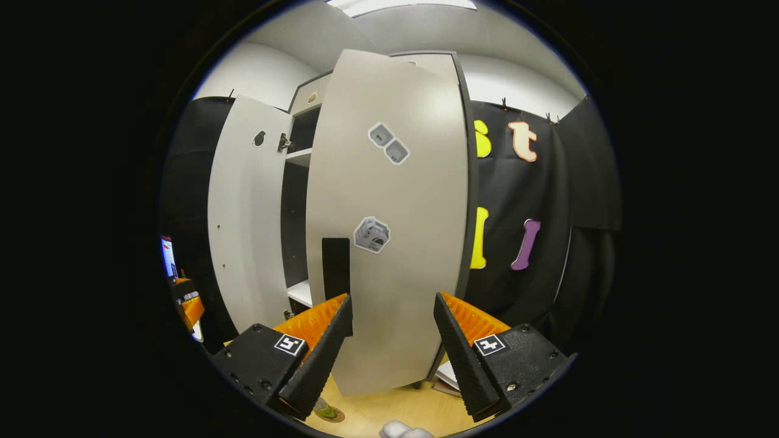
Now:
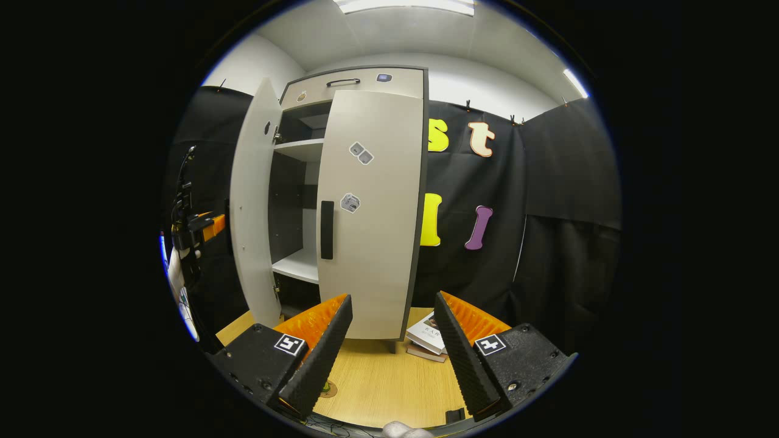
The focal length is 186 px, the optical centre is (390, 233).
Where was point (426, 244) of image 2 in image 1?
[473, 267]
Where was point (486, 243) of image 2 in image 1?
[532, 262]
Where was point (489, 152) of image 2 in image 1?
[534, 156]
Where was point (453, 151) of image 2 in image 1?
[497, 156]
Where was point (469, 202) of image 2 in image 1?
[517, 215]
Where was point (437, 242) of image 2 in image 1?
[482, 264]
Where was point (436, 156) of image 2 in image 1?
[478, 162]
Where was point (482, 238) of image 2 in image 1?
[529, 256]
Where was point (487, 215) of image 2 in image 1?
[535, 229]
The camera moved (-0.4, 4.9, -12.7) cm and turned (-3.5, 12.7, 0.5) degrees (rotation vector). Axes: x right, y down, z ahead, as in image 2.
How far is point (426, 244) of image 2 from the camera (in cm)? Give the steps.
Match in image 1: (473, 267)
Lens distortion: too large to triangulate
Depth ≈ 102.6 cm
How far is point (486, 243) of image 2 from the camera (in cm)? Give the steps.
Match in image 1: (532, 262)
Lens distortion: too large to triangulate
Depth ≈ 101.4 cm
